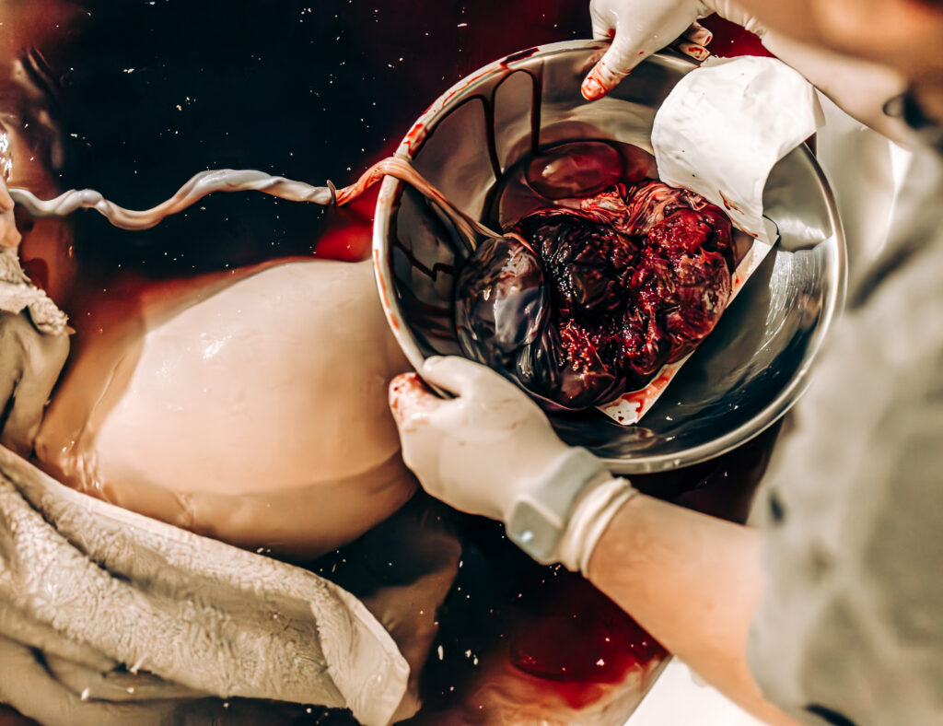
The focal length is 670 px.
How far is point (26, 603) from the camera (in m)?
0.393
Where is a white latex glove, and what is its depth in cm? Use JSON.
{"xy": [505, 461], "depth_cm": 40.8}
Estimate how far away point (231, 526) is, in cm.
43.3
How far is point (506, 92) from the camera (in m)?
0.480
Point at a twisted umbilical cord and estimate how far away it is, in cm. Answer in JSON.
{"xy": [250, 183], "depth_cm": 47.6}
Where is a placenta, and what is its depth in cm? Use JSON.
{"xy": [595, 284], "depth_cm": 46.4}
